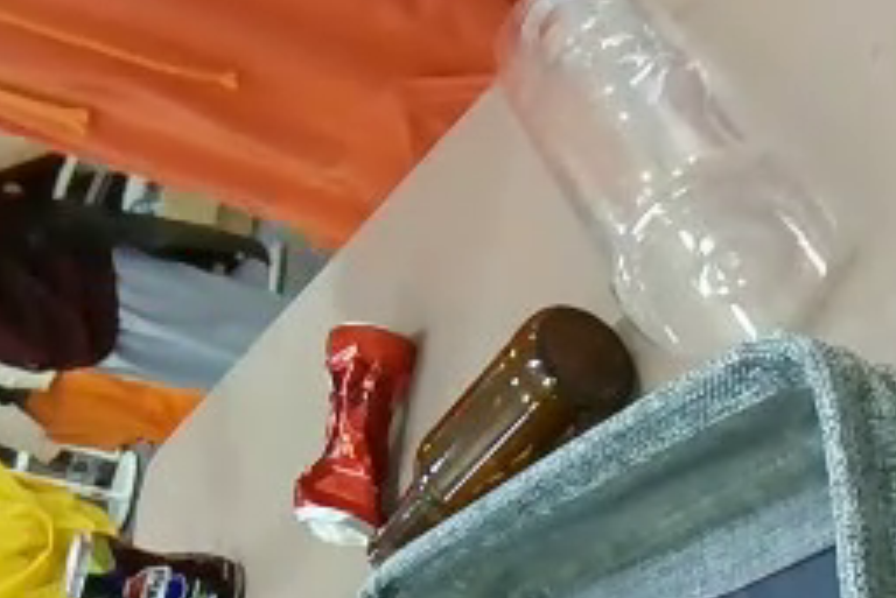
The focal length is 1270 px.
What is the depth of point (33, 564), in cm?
268.8
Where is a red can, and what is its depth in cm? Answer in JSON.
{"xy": [362, 428], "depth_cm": 72.4}
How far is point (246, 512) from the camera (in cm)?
100.3
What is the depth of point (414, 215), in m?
0.806
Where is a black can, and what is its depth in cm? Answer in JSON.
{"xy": [166, 592], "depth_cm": 95.8}
